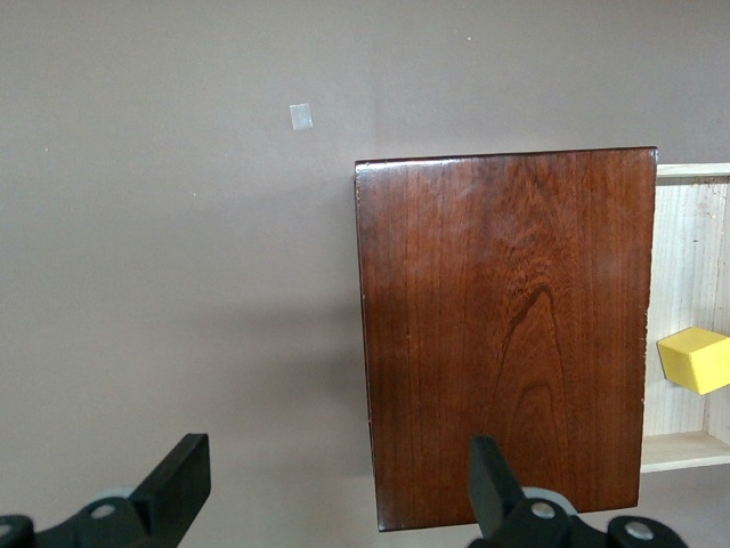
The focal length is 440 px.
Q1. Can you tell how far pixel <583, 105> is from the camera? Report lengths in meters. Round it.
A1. 0.57 meters or so.

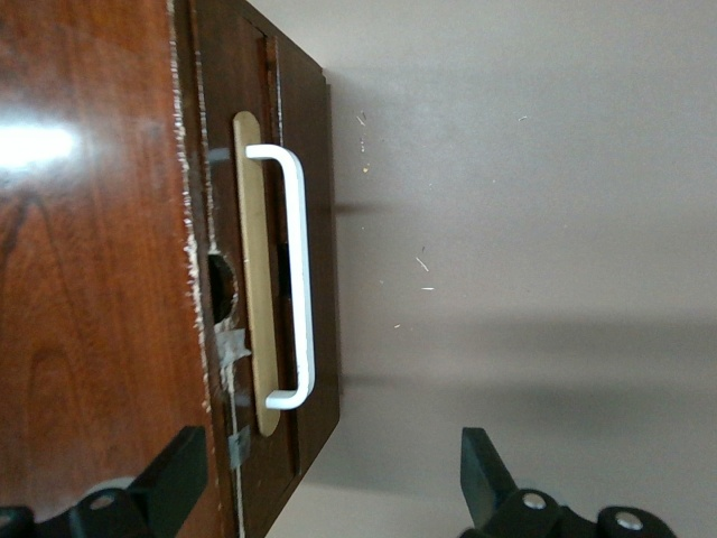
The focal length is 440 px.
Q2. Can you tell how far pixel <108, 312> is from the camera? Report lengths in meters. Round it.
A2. 0.24 meters or so.

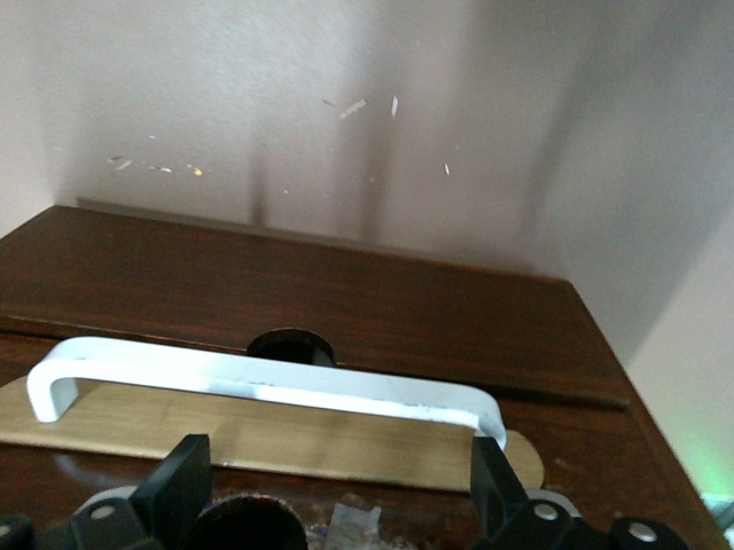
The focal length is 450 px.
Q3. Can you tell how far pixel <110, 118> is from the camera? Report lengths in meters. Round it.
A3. 0.25 meters or so.

